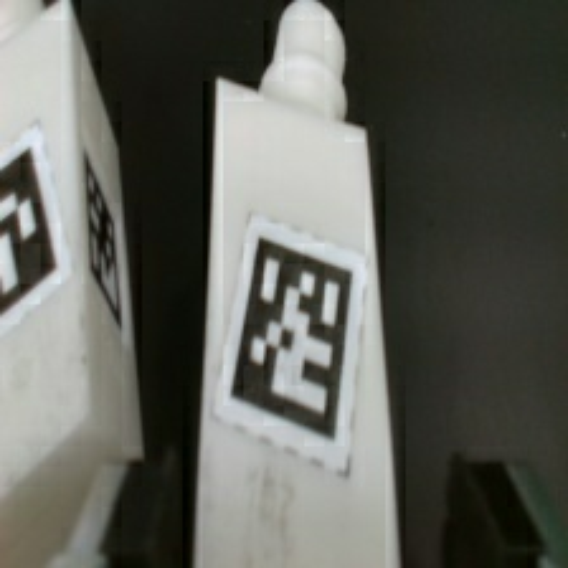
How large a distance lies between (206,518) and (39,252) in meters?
0.048

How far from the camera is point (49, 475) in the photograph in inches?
2.93

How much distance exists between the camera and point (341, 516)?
0.067 metres

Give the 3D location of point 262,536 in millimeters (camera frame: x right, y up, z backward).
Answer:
(-4, -24, -66)

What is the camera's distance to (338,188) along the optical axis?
86 millimetres

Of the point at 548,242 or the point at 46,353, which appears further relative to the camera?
the point at 548,242

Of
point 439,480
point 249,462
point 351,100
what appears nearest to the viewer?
point 249,462

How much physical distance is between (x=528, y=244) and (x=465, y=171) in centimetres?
2.2

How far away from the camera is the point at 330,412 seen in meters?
0.072

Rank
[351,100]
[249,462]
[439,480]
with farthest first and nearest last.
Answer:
[351,100]
[439,480]
[249,462]

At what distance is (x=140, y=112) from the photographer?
134 millimetres

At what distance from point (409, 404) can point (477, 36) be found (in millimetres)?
85

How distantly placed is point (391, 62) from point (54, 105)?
10.5 centimetres

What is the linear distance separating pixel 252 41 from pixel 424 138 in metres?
0.063

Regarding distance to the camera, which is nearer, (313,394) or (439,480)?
(313,394)

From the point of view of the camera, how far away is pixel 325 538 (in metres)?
0.066

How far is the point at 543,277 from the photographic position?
120mm

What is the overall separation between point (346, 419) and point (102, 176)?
0.077m

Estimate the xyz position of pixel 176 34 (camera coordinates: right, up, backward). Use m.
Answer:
(-0.040, 0.050, -0.144)

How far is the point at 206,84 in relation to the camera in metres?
0.138

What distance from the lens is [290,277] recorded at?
0.079 meters

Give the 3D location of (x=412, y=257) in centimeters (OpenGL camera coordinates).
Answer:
(3.7, 0.4, -12.1)

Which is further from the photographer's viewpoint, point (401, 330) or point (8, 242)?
point (401, 330)
